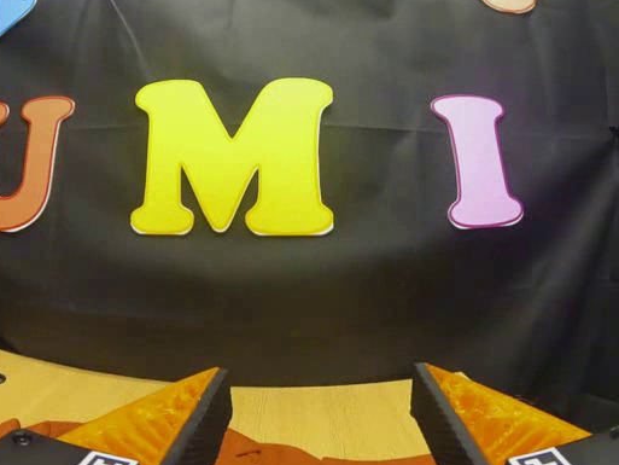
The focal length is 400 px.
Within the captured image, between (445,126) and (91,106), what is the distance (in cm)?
70.1

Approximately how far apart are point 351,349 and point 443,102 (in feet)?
1.938

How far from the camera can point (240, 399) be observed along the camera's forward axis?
0.657 metres

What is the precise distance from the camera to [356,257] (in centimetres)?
69.6

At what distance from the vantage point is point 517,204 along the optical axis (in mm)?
728

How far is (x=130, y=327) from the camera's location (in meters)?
0.689

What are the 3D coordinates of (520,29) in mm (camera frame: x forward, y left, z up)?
(721, -517, 552)

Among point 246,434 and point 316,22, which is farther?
point 316,22

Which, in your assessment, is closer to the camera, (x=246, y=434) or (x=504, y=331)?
(x=246, y=434)

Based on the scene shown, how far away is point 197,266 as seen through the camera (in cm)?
67.3

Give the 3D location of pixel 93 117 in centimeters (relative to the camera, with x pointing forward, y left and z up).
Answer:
(62.6, 41.5, 23.8)

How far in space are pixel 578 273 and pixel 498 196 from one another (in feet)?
1.038

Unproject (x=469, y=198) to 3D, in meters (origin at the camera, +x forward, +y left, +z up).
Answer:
(0.716, -0.317, 0.072)

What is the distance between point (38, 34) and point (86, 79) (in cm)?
20.1

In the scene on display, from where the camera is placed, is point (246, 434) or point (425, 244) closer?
point (246, 434)

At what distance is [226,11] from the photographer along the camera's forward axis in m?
0.643

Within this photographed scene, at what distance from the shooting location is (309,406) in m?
0.636

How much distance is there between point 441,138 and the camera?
0.708 meters

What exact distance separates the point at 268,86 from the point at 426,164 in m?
0.343

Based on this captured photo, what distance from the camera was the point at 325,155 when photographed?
68.0 cm

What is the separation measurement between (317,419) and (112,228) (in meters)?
0.525
